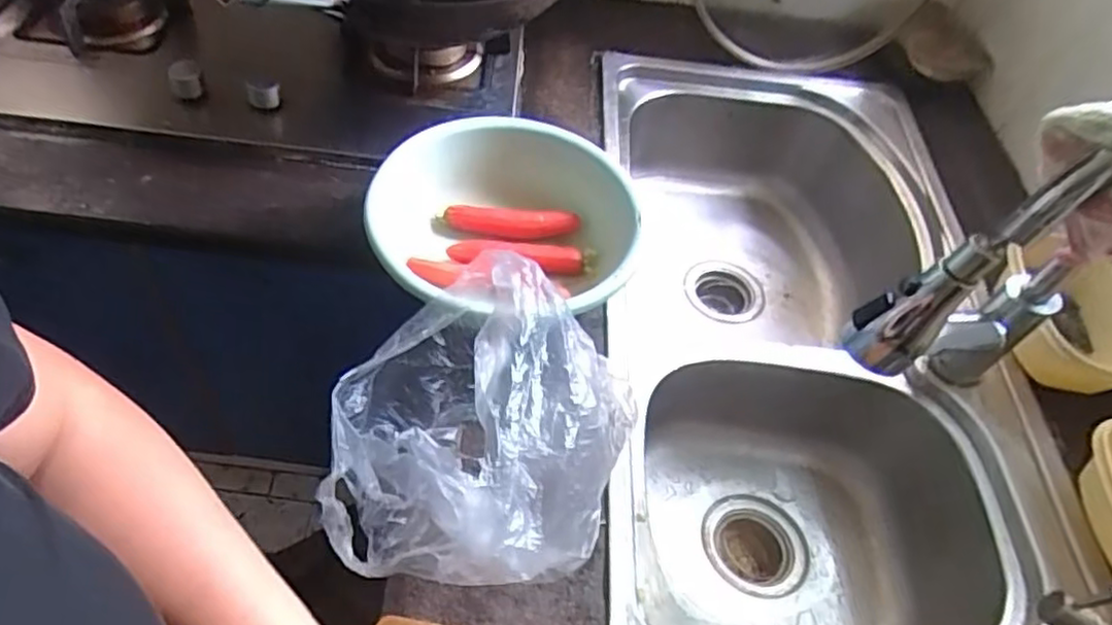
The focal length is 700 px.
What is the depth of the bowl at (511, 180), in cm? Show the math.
Edge pixels: (362, 214), (642, 216)
Real size ≈ 29.2 cm
Apparent size = sqrt((642 - 362)^2 + (216 - 214)^2) = 280 px
Depth = focal length * real size / apparent size = 700 * 29.2 / 280 = 73.0 cm
